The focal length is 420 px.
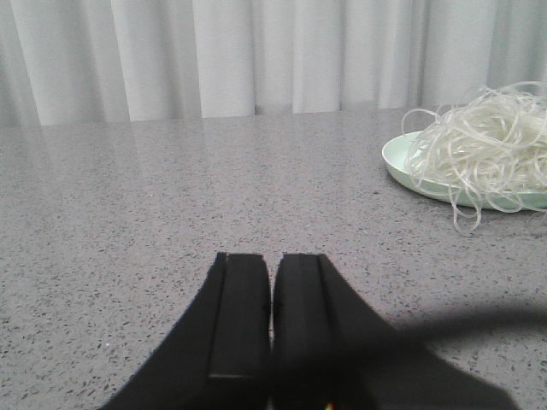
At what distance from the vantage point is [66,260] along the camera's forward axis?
30.8 cm

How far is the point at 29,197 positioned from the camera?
0.427 metres

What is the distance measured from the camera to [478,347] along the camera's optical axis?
0.693 ft

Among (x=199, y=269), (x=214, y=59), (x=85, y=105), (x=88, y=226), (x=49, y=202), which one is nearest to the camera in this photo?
(x=199, y=269)

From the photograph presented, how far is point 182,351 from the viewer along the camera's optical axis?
0.074 metres

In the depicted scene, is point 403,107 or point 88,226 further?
point 403,107

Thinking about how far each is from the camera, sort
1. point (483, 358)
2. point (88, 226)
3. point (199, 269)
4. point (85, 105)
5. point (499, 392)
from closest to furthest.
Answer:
point (499, 392)
point (483, 358)
point (199, 269)
point (88, 226)
point (85, 105)

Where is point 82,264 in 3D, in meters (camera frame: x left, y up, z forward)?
(0.137, -0.056, 0.301)

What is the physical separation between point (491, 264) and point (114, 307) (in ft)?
0.786

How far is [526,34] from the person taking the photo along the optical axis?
697mm

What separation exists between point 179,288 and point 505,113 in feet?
0.942

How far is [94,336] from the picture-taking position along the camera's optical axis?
233mm

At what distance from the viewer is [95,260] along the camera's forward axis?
30.5cm

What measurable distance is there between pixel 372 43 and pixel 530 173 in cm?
43.8

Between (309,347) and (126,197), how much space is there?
362 mm

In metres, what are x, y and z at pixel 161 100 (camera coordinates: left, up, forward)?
(0.193, 0.147, 0.722)

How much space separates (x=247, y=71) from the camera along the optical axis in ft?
2.295

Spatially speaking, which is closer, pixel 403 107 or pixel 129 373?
pixel 129 373

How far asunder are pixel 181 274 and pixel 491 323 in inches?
7.36

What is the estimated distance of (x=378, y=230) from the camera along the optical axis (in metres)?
0.323

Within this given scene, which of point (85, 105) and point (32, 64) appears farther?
point (85, 105)

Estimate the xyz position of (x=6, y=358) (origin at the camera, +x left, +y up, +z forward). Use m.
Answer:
(0.141, -0.091, 0.221)

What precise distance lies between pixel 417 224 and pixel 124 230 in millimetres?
236
